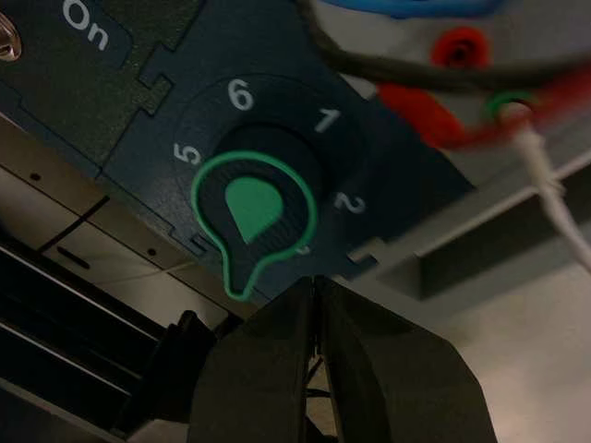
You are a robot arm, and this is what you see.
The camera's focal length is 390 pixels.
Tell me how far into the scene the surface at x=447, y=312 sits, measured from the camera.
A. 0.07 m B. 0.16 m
B
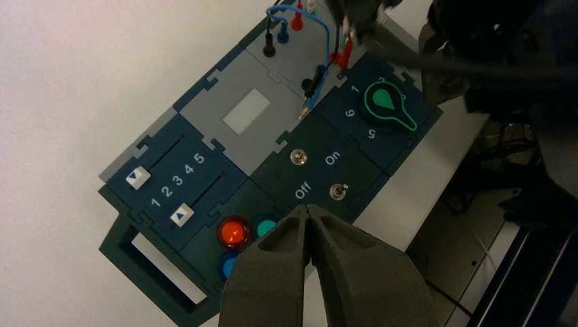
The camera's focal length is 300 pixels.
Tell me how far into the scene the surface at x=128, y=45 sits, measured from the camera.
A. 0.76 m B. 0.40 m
B
